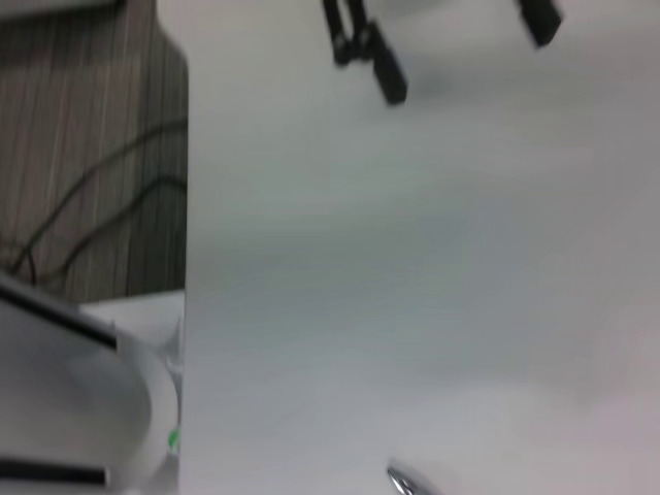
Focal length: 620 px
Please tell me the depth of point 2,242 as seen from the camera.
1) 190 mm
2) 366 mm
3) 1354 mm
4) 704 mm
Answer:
3
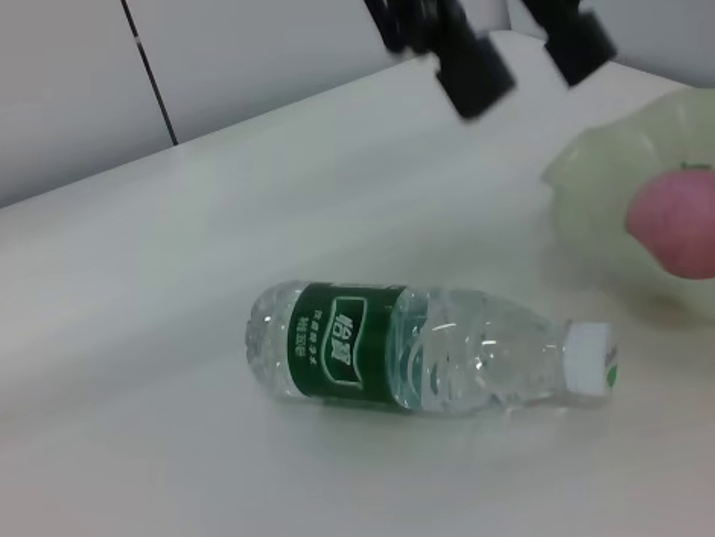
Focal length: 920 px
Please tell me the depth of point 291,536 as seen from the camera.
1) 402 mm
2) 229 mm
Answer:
1
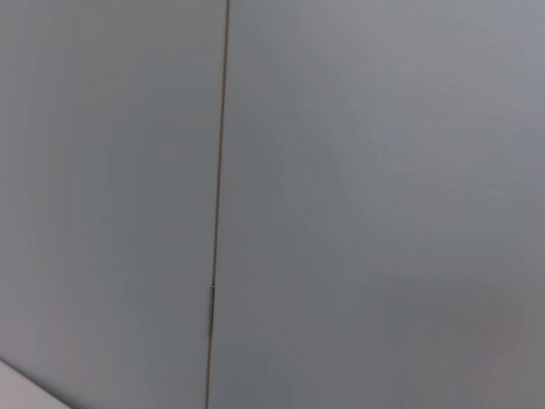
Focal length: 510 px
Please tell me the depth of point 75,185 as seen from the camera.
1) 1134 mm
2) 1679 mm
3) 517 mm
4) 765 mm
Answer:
3
